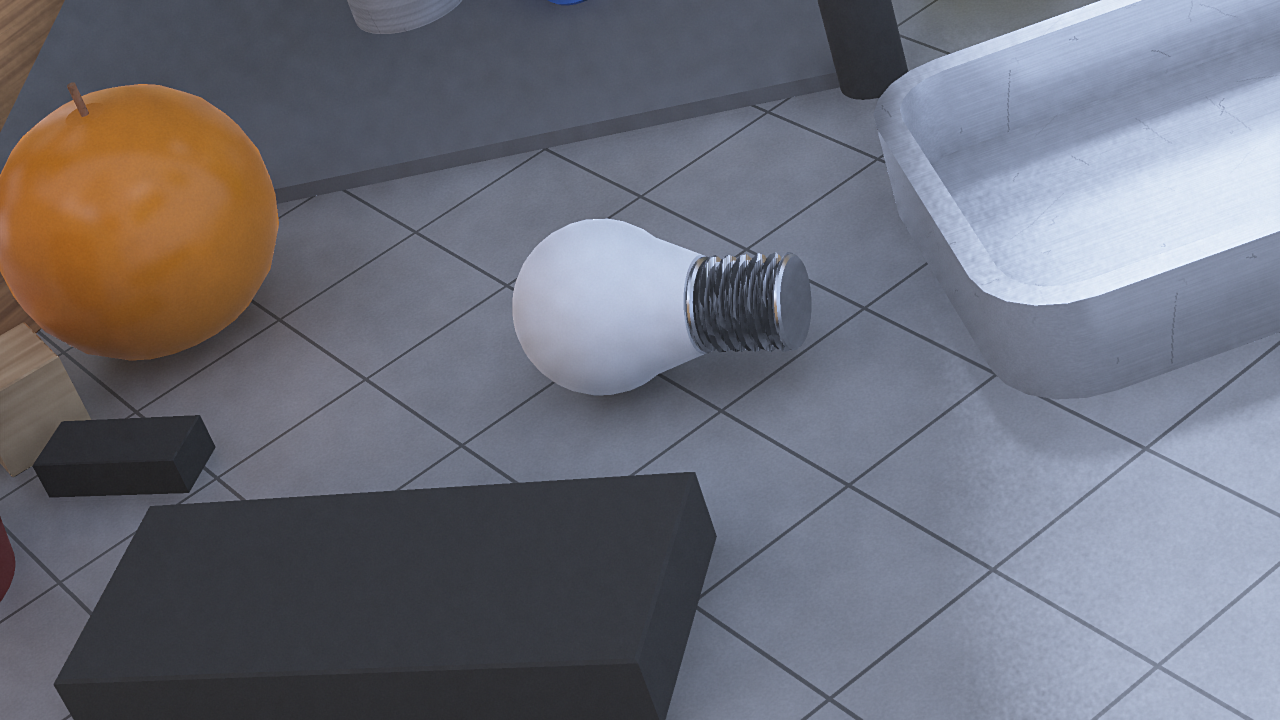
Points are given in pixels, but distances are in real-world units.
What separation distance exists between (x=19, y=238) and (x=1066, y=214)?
0.965 feet

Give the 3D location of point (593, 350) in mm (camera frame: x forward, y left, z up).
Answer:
(631, 12, 2)

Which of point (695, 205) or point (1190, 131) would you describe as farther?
point (695, 205)

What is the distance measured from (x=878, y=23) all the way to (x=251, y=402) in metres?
0.216

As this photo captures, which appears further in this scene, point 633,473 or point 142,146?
point 142,146

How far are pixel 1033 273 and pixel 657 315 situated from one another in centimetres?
10.2

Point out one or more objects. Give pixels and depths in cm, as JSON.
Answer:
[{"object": "box", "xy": [402, 606], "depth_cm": 57.6}, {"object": "bulb", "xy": [648, 305], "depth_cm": 62.8}]

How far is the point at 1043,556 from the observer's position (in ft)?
1.851

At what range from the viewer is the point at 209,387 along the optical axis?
2.349 ft

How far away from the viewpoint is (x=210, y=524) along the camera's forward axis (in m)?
0.623

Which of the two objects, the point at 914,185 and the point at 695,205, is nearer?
the point at 914,185

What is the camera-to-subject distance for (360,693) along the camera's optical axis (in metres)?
0.567

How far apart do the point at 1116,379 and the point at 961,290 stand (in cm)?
4.8

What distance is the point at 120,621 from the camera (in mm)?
601

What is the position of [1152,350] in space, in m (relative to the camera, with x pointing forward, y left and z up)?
(0.599, -0.126, 0.002)

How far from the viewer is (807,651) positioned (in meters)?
0.561

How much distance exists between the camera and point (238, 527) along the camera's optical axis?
619 millimetres

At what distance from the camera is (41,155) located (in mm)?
696
